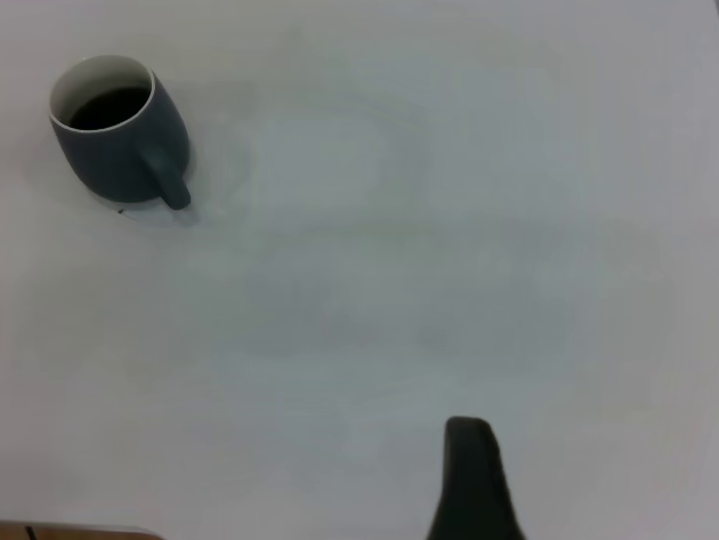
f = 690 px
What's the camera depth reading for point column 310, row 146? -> 62.2 centimeters.
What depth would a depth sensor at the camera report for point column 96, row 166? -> 54.4 centimeters.
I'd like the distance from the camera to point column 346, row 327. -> 53.5 centimeters.
